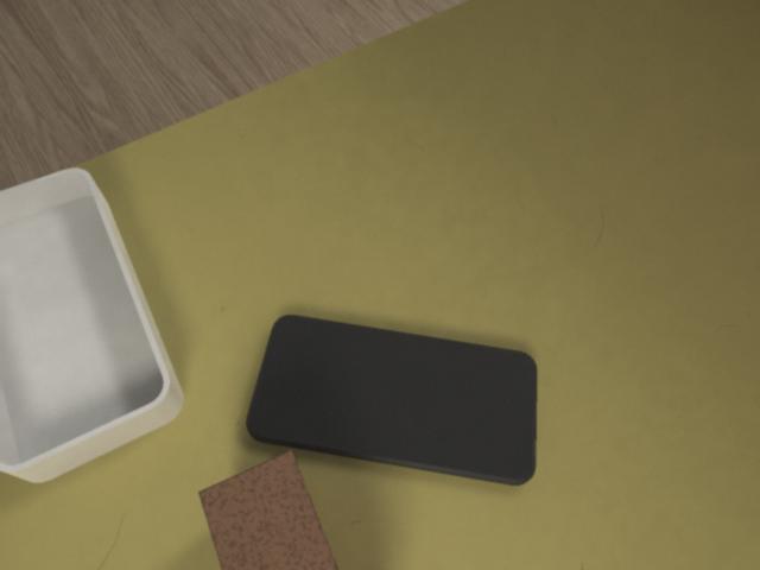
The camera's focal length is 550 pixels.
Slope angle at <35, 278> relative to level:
0 degrees
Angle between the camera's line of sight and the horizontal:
60 degrees
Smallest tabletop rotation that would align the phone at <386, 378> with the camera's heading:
85 degrees
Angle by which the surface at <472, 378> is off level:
0 degrees
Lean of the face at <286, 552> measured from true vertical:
90 degrees
